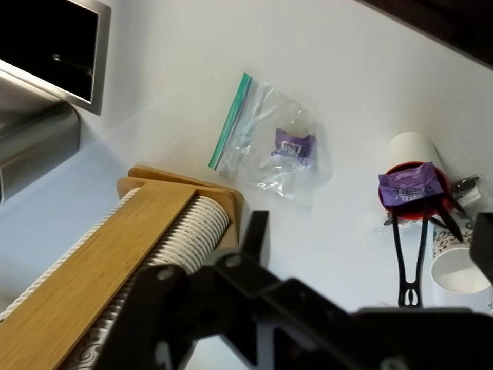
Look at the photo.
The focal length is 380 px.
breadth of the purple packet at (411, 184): 1.6 inches.
